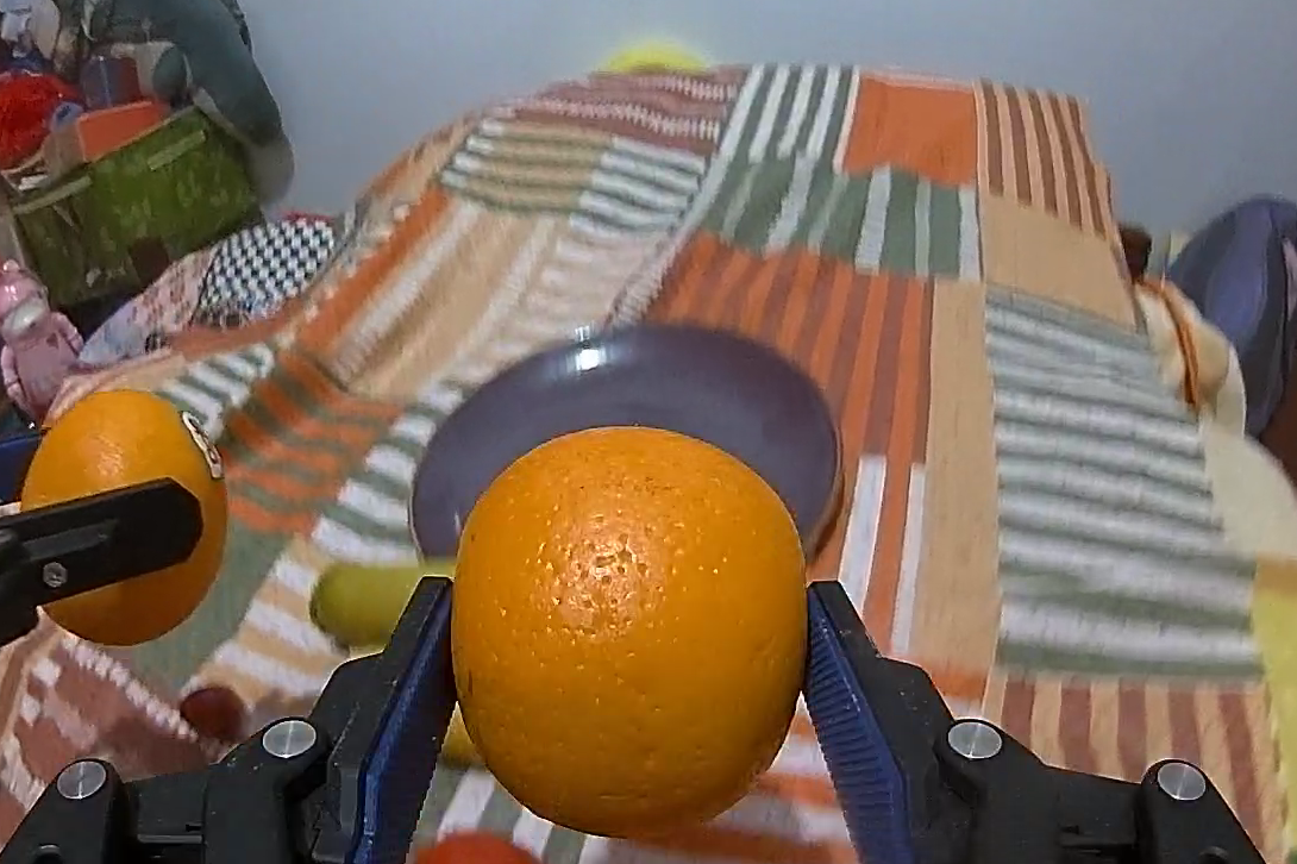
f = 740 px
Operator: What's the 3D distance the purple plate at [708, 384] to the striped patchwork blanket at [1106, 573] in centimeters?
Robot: 20.8
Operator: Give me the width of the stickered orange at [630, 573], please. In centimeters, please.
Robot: 5.1
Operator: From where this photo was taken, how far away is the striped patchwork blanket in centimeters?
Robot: 24.9
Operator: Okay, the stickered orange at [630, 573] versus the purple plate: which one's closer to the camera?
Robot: stickered orange
